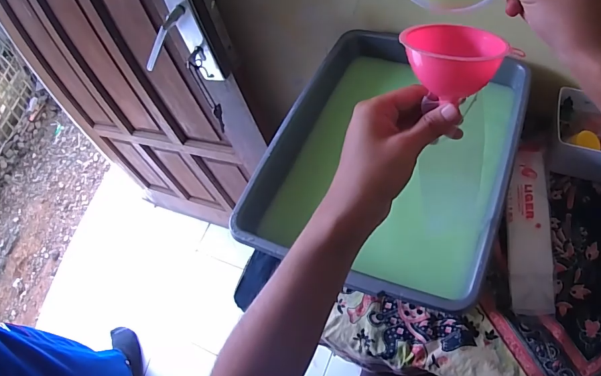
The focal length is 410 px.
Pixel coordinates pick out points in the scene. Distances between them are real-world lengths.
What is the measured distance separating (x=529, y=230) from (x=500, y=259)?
0.191 ft

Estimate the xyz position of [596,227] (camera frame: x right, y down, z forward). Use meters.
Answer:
(0.424, 0.055, 0.482)

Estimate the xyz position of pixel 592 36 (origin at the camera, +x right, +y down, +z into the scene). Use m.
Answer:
(0.169, -0.097, 0.190)

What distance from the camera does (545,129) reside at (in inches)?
22.35

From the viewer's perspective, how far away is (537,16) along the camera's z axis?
212mm

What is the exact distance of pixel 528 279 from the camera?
1.531 ft

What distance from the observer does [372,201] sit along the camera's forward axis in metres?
0.302

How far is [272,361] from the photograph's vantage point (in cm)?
32.7

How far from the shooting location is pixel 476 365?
0.440 metres

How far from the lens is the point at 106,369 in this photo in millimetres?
1035

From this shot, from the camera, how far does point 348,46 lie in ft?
2.057

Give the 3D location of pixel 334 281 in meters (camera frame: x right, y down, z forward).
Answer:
(0.027, 0.078, 0.337)

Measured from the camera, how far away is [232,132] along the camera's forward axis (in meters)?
0.844
